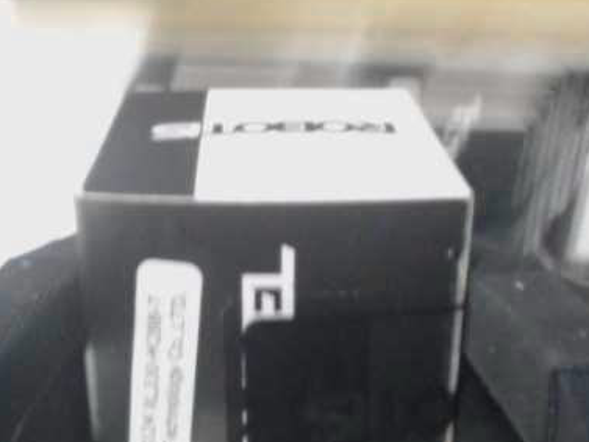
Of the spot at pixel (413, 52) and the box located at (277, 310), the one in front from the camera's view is the box located at (277, 310).
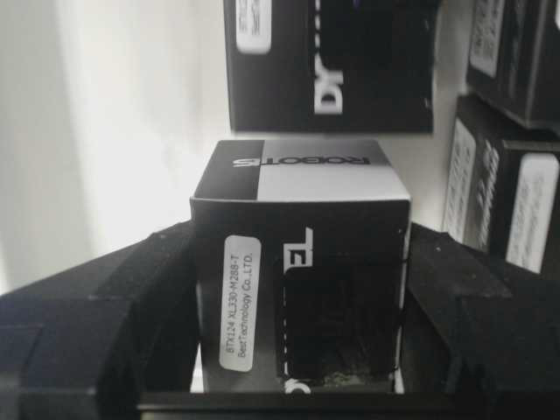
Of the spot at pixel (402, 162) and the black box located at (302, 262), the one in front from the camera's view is the black box located at (302, 262).
